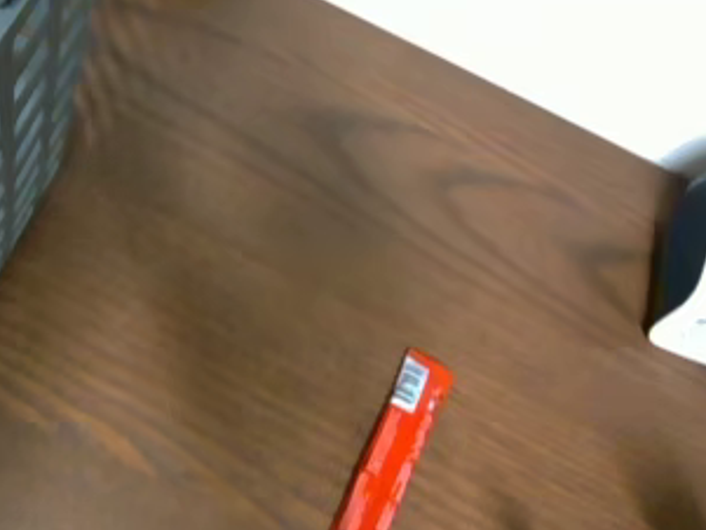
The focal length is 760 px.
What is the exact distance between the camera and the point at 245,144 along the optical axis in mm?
493

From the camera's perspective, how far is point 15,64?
0.759 ft

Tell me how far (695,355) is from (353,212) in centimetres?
24.6

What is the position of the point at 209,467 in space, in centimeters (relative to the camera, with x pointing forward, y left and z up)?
(40.5, 7.9, -11.1)

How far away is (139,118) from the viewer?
475mm

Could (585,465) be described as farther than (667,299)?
No

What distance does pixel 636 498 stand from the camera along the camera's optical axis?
0.484 metres

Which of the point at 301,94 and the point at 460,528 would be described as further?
the point at 301,94

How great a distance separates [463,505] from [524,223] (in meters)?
0.197

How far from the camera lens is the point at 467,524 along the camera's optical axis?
1.448 feet

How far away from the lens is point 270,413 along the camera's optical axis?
0.428 m

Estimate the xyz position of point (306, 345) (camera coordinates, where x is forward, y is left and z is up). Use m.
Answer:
(0.451, 0.029, -0.048)

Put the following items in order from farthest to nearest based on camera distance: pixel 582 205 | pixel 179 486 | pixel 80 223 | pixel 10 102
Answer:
pixel 582 205
pixel 80 223
pixel 179 486
pixel 10 102

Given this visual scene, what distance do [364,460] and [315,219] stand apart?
0.505 ft

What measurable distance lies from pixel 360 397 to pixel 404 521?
75mm

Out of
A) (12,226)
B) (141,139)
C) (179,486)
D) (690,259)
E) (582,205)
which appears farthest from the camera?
(582,205)

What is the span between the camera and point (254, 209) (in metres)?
0.476

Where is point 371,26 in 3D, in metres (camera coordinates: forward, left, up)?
(0.566, -0.011, 0.170)

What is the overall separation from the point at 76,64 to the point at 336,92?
0.757 feet

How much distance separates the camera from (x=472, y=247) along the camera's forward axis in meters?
0.518

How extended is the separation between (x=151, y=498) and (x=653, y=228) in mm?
395

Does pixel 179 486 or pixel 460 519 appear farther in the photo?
pixel 460 519

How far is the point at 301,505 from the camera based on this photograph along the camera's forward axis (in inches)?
16.28
